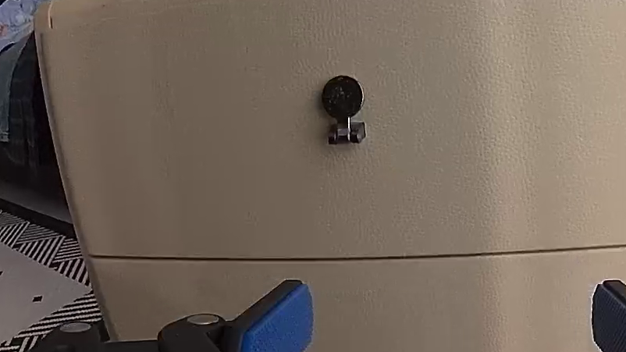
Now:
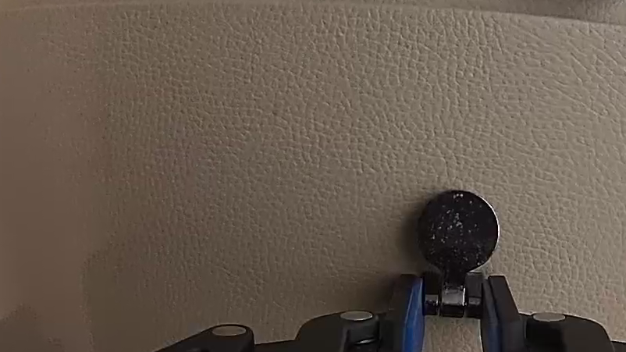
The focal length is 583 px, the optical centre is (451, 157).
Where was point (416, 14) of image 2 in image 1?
out of view
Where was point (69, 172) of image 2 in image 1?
[140, 105]
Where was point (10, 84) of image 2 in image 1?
[100, 63]
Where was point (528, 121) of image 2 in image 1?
[372, 36]
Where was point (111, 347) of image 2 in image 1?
[168, 211]
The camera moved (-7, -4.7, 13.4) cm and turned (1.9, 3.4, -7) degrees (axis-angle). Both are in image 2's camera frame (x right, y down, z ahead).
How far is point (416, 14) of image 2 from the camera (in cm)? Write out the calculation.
Match in image 1: out of view, so can't triangulate
Depth ~ 14.7 cm
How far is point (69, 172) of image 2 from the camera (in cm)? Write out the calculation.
Match in image 1: (140, 105)
Lens distortion: too large to triangulate
Depth ~ 15.8 cm
